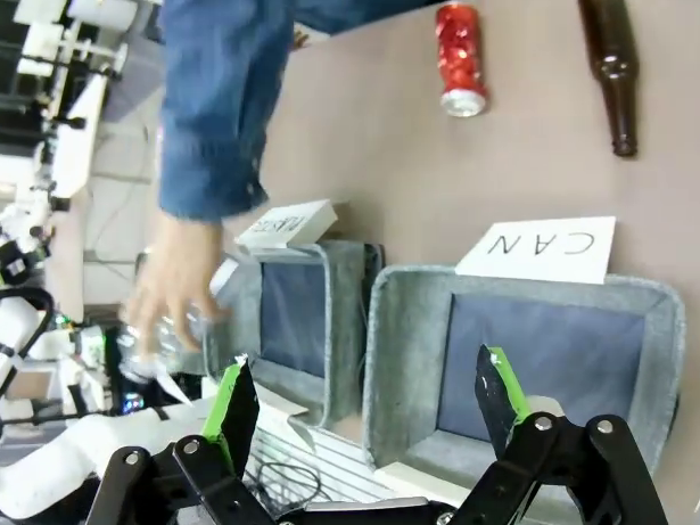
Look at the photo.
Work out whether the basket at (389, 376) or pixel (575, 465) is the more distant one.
The basket at (389, 376)
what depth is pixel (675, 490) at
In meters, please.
Approximately 0.262 meters
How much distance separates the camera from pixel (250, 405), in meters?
Approximately 0.133 meters
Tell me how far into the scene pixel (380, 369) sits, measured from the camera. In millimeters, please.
Approximately 405 millimeters
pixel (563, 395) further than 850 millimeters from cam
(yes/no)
No
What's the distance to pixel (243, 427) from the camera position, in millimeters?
Approximately 122 millimeters
